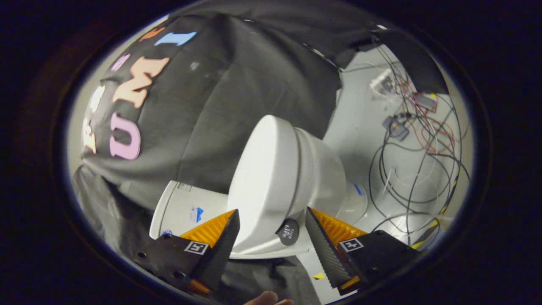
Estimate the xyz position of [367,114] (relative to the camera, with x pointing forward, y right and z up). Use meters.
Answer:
(0.499, 0.426, 0.230)

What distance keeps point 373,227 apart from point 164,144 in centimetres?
99.4

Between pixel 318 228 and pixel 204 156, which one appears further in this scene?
pixel 204 156

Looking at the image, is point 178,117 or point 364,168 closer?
point 364,168

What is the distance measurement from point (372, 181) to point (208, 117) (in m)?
0.779

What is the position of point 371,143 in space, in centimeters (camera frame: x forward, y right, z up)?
(45.1, 38.5, 6.7)

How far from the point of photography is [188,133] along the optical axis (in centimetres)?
59.8

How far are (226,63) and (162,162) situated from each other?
715mm

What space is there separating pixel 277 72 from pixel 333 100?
37.8 centimetres

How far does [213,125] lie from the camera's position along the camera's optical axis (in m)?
0.630

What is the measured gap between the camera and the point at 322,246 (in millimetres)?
83

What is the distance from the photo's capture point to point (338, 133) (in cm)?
64.2

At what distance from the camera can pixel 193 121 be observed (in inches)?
23.20

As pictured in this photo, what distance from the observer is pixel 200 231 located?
0.087 metres

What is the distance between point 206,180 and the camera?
2.266 feet

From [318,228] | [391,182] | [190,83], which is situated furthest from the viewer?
[190,83]

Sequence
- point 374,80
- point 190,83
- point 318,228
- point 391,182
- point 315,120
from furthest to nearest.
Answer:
1. point 315,120
2. point 190,83
3. point 374,80
4. point 391,182
5. point 318,228

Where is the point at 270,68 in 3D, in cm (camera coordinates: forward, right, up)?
(61.1, -1.9, 56.4)

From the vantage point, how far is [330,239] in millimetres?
78

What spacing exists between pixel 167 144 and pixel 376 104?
1.047 meters

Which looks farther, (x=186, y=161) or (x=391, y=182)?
(x=186, y=161)

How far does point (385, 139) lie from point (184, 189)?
32.48 inches

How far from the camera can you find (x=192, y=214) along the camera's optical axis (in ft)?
1.322
